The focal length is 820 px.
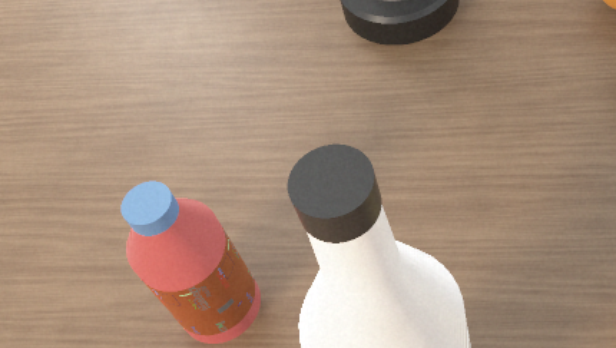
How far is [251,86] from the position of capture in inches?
28.45

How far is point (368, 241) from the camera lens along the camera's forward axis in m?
0.292

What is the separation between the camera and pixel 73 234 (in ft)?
2.217

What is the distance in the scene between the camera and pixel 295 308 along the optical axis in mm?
594

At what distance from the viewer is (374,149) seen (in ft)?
2.153

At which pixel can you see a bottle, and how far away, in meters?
(189, 264), 0.512 meters

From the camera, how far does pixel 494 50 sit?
27.00 inches

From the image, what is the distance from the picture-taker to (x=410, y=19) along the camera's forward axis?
68.3 cm

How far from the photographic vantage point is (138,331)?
0.614 meters
